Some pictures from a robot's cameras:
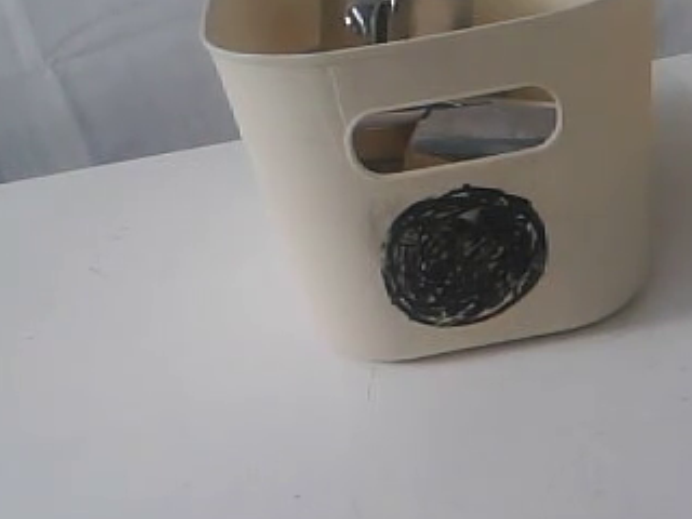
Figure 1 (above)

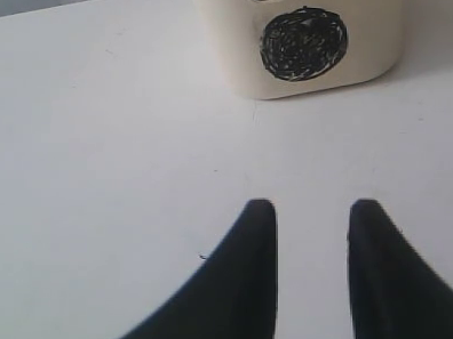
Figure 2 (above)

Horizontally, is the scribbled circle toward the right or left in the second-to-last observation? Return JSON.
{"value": "right"}
